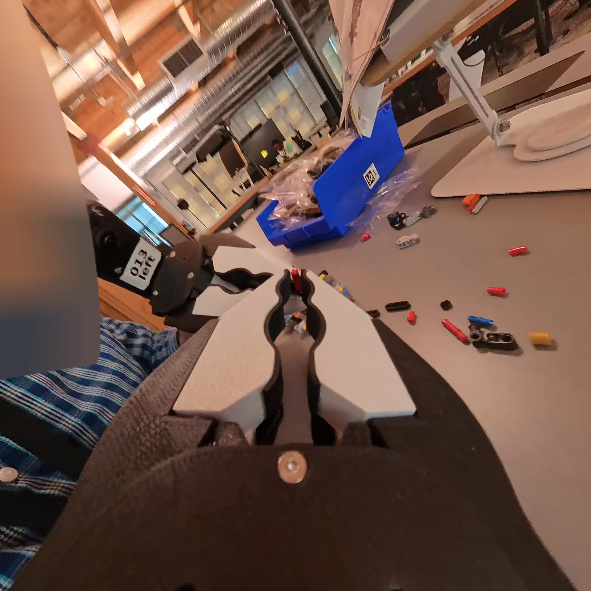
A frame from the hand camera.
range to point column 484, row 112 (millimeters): 288
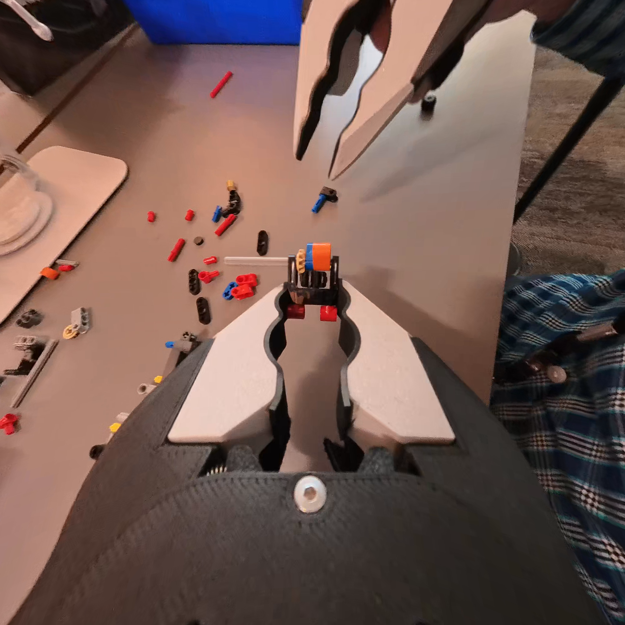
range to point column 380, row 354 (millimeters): 86
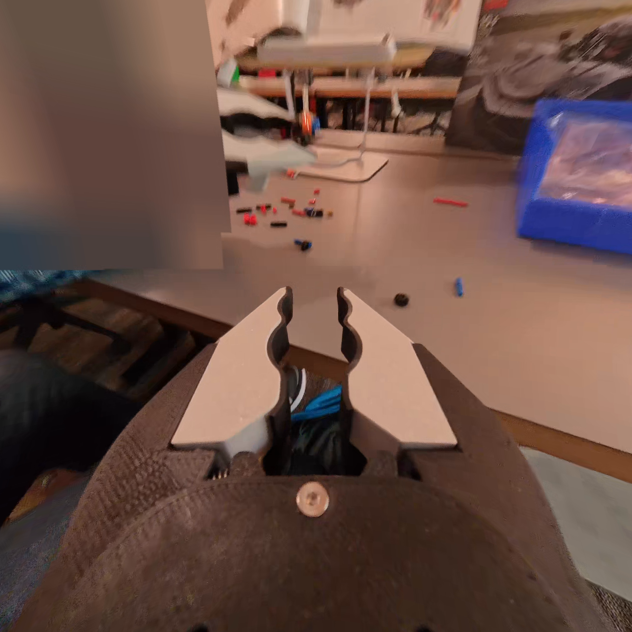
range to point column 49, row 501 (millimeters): 284
